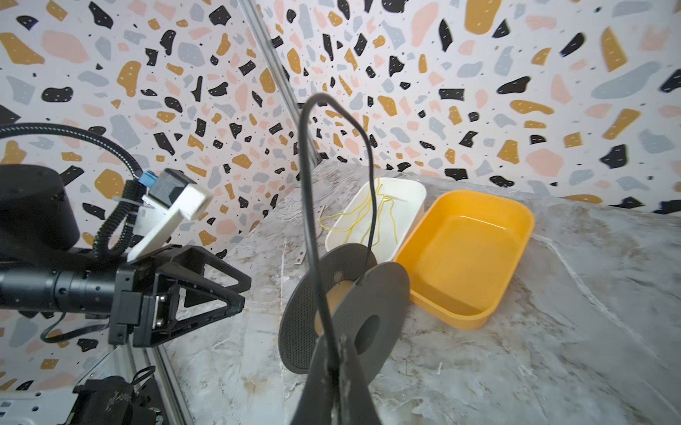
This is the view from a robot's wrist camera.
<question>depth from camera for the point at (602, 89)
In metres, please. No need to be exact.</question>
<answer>around 0.37 m</answer>
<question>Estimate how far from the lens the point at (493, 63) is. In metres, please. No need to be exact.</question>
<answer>around 0.43 m</answer>
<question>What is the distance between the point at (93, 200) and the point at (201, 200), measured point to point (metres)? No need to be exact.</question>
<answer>around 0.54 m</answer>
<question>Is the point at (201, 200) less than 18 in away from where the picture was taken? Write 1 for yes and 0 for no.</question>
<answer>1</answer>
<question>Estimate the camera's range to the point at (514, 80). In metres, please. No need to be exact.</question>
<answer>around 0.43 m</answer>
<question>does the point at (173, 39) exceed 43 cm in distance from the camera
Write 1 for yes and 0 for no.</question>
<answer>1</answer>
